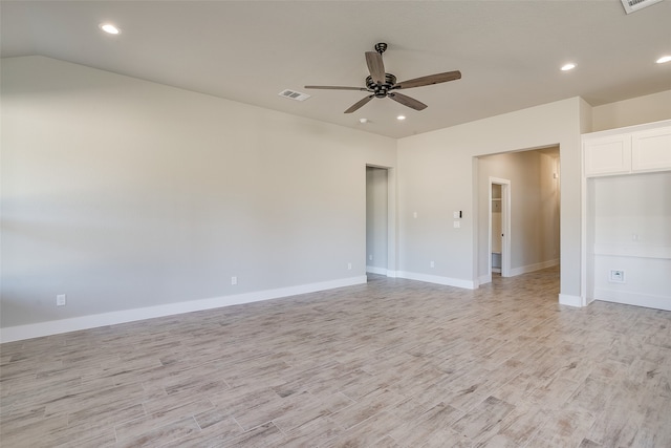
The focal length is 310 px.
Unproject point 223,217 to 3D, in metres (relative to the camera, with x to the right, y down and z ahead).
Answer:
(-1.70, -0.10, 4.72)

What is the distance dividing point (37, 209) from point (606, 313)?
7348 millimetres

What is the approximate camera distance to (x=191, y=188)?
14.6ft

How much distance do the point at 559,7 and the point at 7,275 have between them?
19.7ft

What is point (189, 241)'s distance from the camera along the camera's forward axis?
4418mm

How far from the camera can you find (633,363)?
9.36 ft

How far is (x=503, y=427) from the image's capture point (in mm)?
1982

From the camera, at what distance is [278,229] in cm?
528

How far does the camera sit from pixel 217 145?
4.67 metres

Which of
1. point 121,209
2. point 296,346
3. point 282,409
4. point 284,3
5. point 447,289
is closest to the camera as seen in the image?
point 282,409

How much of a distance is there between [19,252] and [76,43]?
2317mm

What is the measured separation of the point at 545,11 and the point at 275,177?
396 centimetres

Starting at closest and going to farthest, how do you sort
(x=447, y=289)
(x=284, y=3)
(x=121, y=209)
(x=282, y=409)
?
(x=282, y=409) → (x=284, y=3) → (x=121, y=209) → (x=447, y=289)

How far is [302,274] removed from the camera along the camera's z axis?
5.60 meters

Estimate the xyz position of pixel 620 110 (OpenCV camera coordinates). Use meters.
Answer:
(4.46, -1.77, 4.86)

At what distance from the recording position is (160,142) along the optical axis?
421 centimetres

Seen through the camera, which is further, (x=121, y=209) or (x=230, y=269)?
(x=230, y=269)

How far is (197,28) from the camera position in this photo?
297 centimetres

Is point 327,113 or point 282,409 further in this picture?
point 327,113

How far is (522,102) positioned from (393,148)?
277 cm

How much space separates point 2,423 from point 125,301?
6.64ft

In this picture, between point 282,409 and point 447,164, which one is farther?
point 447,164

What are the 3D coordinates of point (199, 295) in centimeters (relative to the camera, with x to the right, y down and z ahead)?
(-198, 104, 451)
